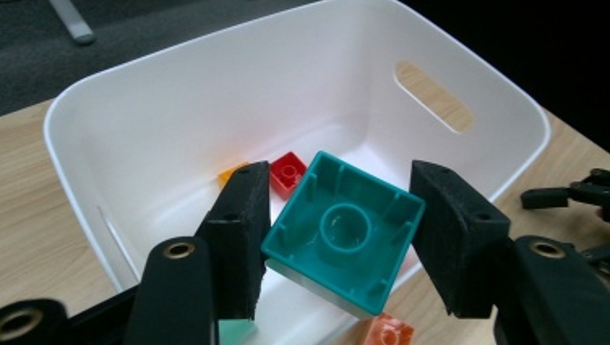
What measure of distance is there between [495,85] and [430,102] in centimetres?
19.5

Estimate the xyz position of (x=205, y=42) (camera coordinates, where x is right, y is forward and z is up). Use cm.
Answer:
(-6.3, 22.0, 8.1)

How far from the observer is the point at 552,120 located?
0.448 meters

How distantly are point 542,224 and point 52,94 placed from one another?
1363 millimetres

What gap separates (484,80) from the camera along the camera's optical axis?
0.816 feet

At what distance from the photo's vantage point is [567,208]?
1.223ft

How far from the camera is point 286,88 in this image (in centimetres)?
30.5

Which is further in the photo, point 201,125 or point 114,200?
point 201,125

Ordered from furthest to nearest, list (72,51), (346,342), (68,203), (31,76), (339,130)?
(72,51), (31,76), (339,130), (68,203), (346,342)

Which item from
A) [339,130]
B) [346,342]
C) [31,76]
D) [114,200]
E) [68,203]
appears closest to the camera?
[114,200]

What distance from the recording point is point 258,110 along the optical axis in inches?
11.94

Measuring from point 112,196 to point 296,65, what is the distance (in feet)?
0.559

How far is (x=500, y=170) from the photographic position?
248mm

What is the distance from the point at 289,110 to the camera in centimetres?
33.0

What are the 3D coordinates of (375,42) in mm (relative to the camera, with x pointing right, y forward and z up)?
(61, 306, 113)

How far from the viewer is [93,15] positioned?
1.397 metres

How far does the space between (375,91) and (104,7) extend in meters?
1.536

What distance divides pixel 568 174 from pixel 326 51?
319 millimetres

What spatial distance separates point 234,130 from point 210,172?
4.6 cm

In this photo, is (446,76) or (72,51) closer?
(446,76)

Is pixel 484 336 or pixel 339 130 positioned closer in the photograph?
pixel 484 336

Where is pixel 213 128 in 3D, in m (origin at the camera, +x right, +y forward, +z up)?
(-0.073, 0.282, 0.035)

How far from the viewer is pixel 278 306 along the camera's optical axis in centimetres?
27.2
